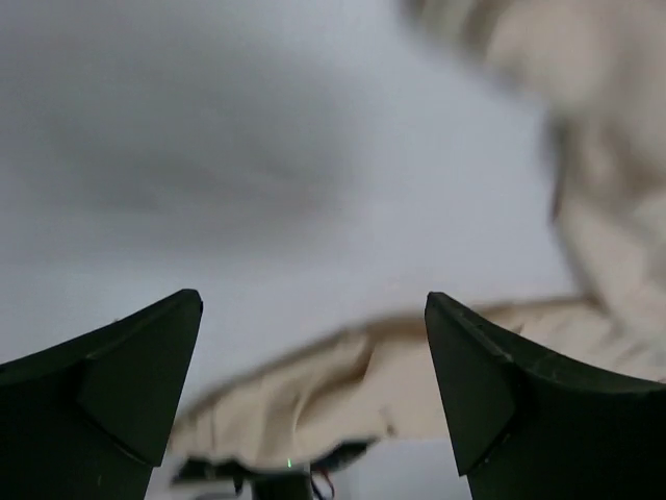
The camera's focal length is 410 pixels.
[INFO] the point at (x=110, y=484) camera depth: 91 mm
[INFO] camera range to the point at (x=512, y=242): 250 mm
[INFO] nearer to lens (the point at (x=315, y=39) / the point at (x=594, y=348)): The point at (x=315, y=39)
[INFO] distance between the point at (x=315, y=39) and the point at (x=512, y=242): 175 mm
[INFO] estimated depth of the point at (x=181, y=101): 148 mm
